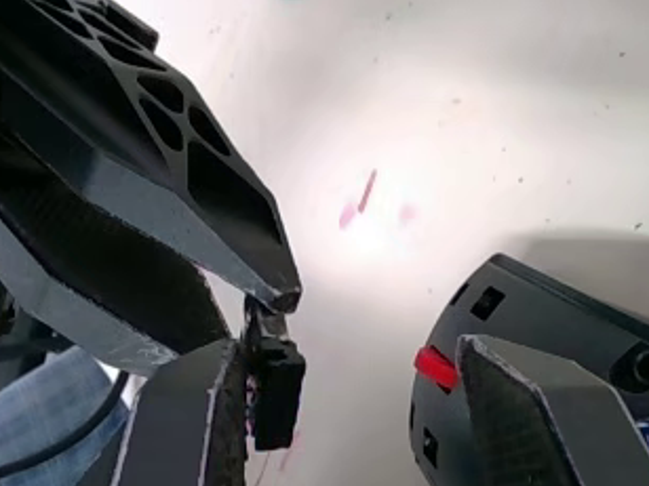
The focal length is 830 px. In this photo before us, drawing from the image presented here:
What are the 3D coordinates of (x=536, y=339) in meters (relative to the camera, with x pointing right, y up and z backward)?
(0.044, -0.021, -0.176)

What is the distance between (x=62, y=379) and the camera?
2.316ft

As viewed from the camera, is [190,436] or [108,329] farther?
[108,329]

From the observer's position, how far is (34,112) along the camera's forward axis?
120mm

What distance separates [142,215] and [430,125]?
155mm

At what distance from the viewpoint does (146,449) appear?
2.72 inches

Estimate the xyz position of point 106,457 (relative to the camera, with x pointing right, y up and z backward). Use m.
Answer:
(-0.019, -0.019, -0.069)

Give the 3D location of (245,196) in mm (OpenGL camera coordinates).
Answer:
(-11, 6, -115)

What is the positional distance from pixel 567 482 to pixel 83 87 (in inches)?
3.41

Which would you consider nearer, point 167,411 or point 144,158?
point 167,411

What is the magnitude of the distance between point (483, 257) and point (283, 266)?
12.5 cm

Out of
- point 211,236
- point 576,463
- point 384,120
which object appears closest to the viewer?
point 576,463

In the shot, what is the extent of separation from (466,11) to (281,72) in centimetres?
9.7

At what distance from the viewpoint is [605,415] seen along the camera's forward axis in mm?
74

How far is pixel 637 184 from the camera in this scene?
193 mm

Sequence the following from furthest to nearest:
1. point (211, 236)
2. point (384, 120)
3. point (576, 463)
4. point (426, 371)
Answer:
1. point (384, 120)
2. point (426, 371)
3. point (211, 236)
4. point (576, 463)

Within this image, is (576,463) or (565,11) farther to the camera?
(565,11)

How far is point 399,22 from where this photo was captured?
275 mm

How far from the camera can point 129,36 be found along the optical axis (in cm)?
14.3

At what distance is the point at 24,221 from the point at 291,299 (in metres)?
0.049

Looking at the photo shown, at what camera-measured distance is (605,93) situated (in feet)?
0.673

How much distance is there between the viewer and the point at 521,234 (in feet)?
0.707
